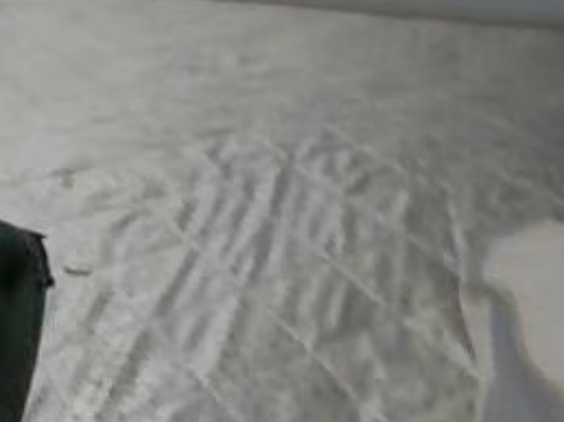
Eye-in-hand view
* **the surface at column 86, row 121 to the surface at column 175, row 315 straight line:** 40.6 cm
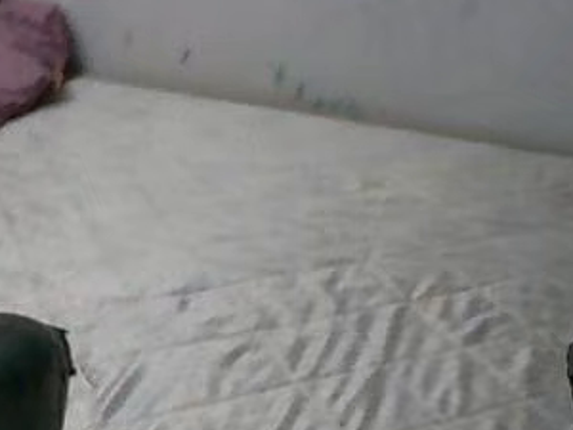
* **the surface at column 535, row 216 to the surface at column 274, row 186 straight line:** 36.3 cm
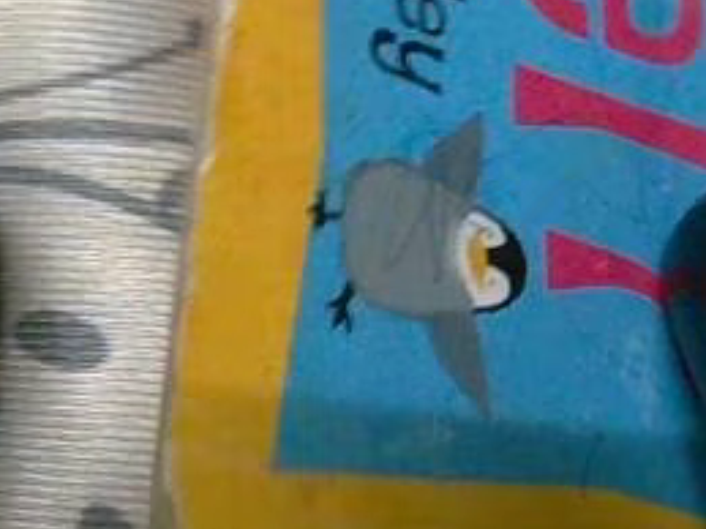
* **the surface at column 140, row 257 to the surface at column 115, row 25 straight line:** 2.2 cm
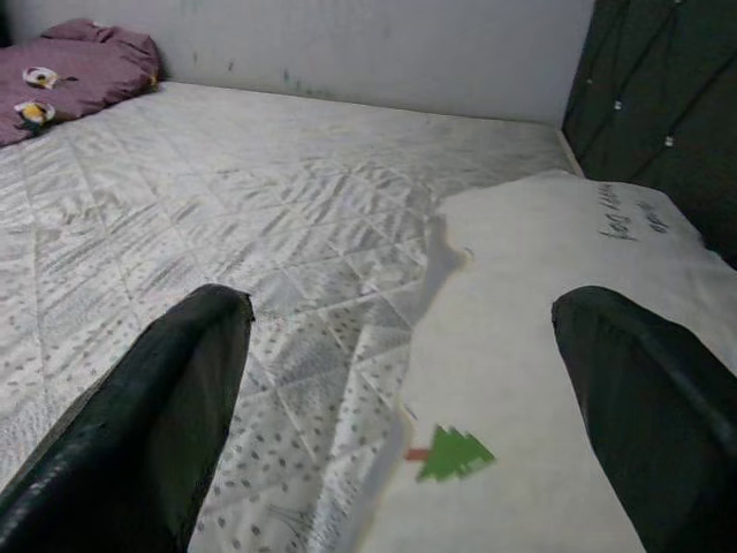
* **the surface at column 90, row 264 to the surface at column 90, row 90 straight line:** 87.2 cm
